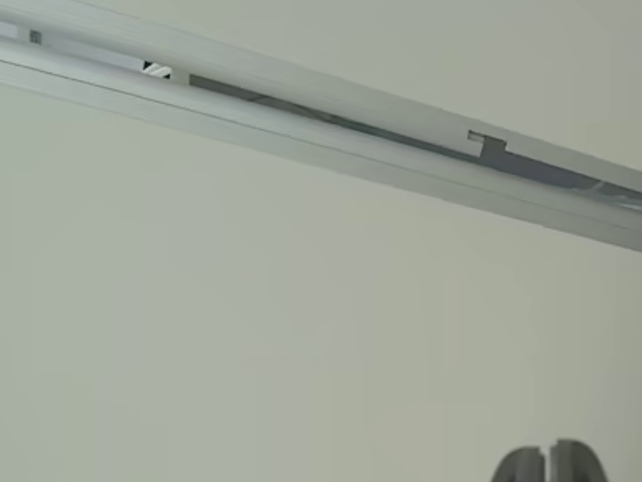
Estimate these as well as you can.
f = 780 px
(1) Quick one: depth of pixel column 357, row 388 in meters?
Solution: about 0.805 meters
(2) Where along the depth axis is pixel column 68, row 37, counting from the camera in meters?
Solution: about 0.751 meters
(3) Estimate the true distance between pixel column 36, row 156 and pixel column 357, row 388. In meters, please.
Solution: about 0.347 meters
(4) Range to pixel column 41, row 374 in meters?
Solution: about 0.865 meters
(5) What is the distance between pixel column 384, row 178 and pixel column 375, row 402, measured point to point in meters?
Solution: about 0.231 meters
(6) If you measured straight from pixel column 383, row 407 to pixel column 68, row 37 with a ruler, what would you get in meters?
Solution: about 0.420 meters
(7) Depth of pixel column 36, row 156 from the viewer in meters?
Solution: about 0.789 meters
